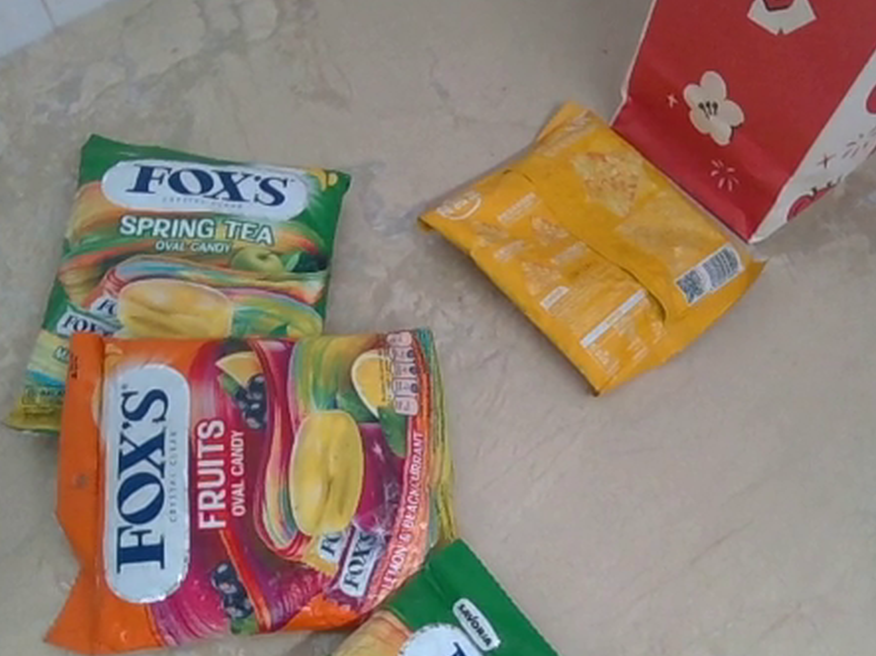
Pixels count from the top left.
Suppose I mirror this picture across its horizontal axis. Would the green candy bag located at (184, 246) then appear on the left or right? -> Left
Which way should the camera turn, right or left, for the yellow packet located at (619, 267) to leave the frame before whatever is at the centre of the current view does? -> Left
